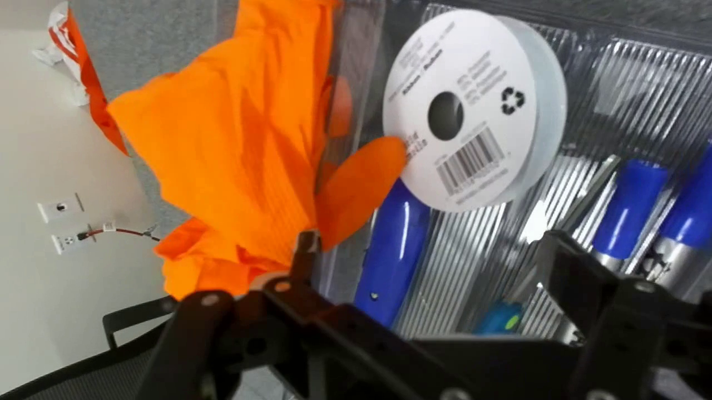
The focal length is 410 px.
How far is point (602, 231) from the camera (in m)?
0.198
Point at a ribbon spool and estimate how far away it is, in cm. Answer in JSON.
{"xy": [492, 130], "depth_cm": 16.3}
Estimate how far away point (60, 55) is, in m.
1.378
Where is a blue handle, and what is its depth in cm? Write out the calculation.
Location: (392, 256)
Edges: (369, 246), (419, 260)
Apparent span = √((419 − 369)² + (260 − 246)²) = 52 px
Actual span ≈ 2.8 cm
Depth = focal length × actual span ÷ apparent span = 410 × 2.8 ÷ 52 = 22.1 cm
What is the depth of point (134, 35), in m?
0.405
